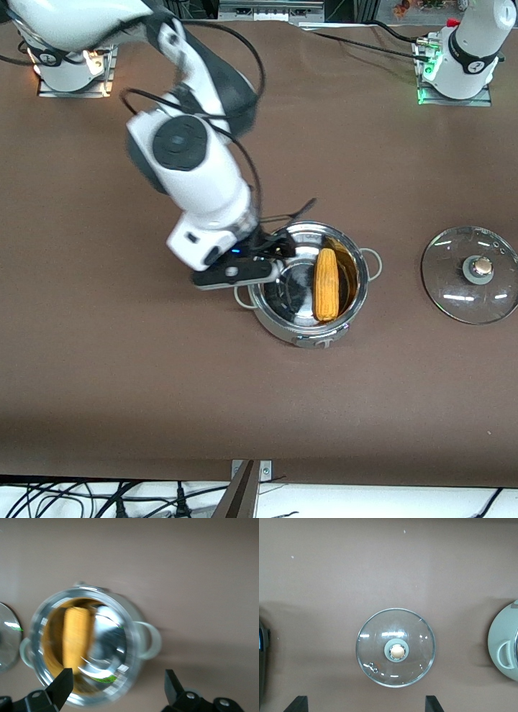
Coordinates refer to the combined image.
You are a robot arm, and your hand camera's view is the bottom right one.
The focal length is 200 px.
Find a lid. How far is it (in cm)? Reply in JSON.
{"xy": [395, 648], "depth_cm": 57.0}
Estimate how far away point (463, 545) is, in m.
0.59
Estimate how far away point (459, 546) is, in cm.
59.2
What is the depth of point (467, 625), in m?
0.61
